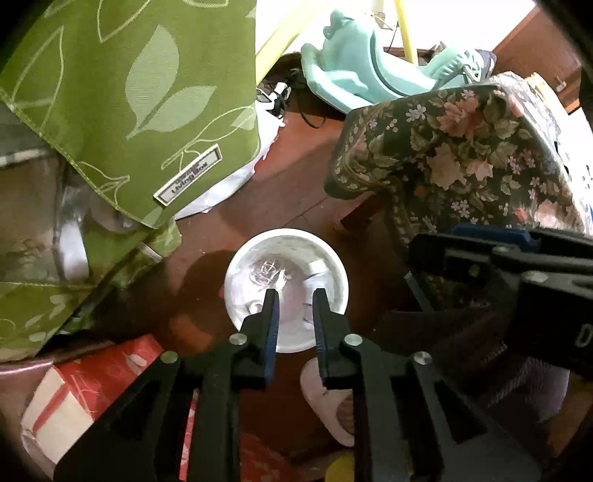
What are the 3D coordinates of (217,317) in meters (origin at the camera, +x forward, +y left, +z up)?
(0.472, 0.179, -0.179)

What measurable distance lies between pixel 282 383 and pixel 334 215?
0.441 m

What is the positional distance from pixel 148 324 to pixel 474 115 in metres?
0.685

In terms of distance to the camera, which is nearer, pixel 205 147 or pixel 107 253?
pixel 205 147

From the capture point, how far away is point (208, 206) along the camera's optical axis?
0.498 metres

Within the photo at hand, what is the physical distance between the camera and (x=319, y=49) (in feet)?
1.668

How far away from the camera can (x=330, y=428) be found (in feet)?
1.128

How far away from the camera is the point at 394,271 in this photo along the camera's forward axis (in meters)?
0.583

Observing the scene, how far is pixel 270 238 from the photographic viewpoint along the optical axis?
344 mm

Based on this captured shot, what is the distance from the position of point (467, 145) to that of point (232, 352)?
28.0 cm

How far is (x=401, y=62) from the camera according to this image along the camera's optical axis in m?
0.517

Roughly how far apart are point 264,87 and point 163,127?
2.160 feet

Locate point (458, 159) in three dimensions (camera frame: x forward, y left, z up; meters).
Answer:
(0.204, -0.188, 0.092)

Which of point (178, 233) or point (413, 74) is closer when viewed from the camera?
point (178, 233)

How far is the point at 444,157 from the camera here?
0.724ft

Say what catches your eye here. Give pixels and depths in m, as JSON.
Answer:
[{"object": "white bin", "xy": [285, 289], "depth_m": 0.477}]

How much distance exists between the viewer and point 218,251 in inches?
19.85

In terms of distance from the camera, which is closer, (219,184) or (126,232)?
(126,232)
